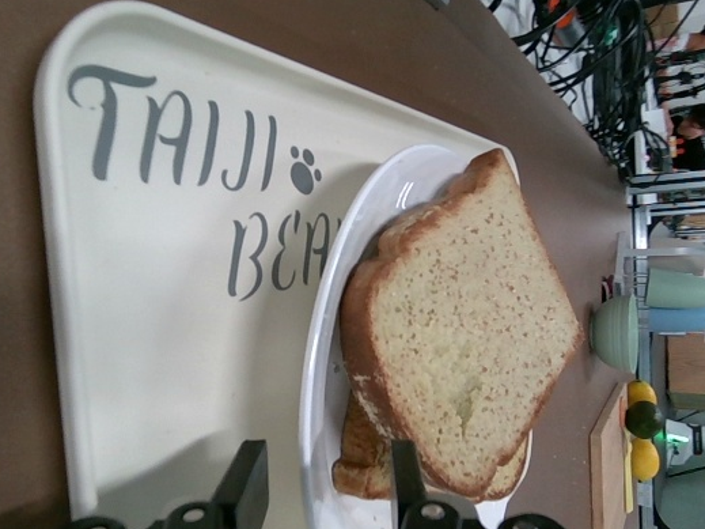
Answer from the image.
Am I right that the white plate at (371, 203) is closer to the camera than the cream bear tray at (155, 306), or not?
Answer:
no
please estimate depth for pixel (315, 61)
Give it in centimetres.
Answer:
It's roughly 23.6 centimetres from the lens.
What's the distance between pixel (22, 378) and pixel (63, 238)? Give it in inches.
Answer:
Roughly 1.4 inches.
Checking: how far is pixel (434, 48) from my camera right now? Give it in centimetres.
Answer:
Depth: 34.7 centimetres.
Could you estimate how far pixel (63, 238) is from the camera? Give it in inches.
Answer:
Somewhere near 5.3 inches.
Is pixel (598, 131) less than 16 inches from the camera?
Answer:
no
